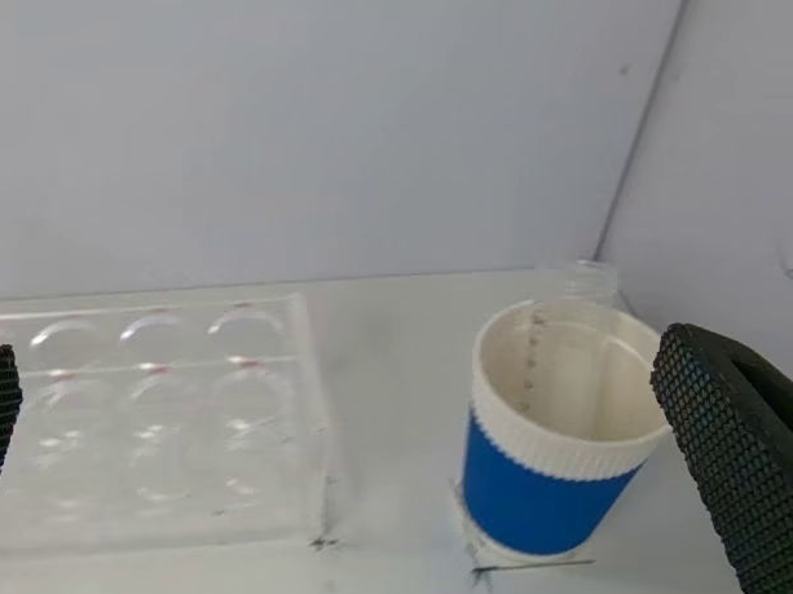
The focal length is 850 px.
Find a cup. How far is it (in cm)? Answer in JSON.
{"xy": [543, 478], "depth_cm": 30.5}
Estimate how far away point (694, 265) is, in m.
0.407
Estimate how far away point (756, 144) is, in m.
0.357
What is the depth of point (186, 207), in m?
0.442
